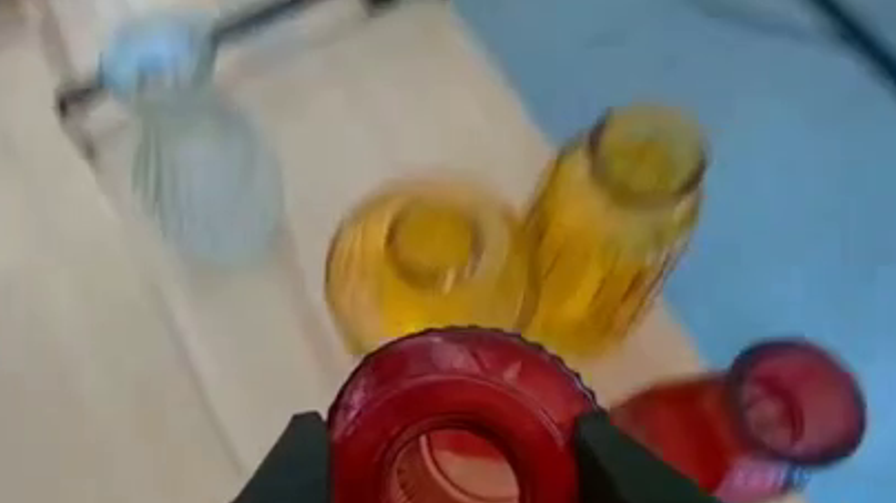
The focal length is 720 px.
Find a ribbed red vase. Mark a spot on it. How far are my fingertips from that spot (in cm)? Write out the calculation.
Where the fingertips would meet: at (446, 463), depth ≈ 10.9 cm
Ribbed red vase: at (455, 408), depth ≈ 9.2 cm
Forward = object depth - fingertip depth = 9.2 - 10.9 = -1.7 cm
Right of the fingertips ≈ 0.0 cm
Down from the fingertips ≈ -1.0 cm
Distance = √(forward² + right² + down²) = √((-1.7)² + 0.0² + (-1.0)²) = 2.0 cm
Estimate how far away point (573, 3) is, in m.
1.580
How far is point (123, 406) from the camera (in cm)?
45.8
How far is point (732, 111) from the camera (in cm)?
148.1
